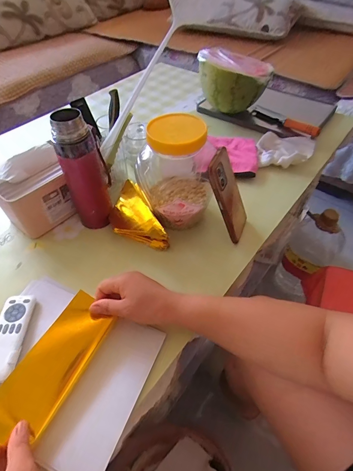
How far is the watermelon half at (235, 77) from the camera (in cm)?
77.0
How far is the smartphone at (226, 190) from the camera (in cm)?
49.6
